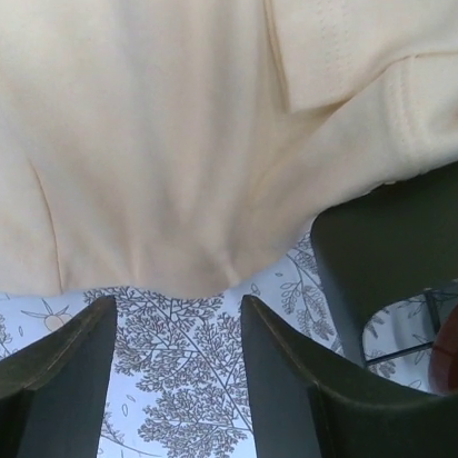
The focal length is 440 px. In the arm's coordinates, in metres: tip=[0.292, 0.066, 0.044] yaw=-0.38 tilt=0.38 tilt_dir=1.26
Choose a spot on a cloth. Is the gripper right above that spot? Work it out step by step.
Cloth: pixel (39, 135)
Where the gripper would land: (181, 257)
Offset right in the image ~ -0.050 m
Offset up in the image ~ 0.050 m
Image right, in the arm's axes = (cos(yaw), sin(yaw)) = (cos(-0.38), sin(-0.38)) = (0.929, -0.371)
Image up, in the arm's axes = (-sin(yaw), cos(yaw)) = (0.371, 0.929)
Move = offset right * image right + offset up * image up = -0.050 * (0.929, -0.371) + 0.050 * (0.371, 0.929) = (-0.028, 0.065) m
Goal = tip + move = (0.292, 0.066) + (-0.028, 0.065) = (0.264, 0.131) m
Distance to move = sqrt((-0.028)**2 + 0.065**2) = 0.071 m
Lined up (within 0.02 m)? 0.071 >= 0.02, so no
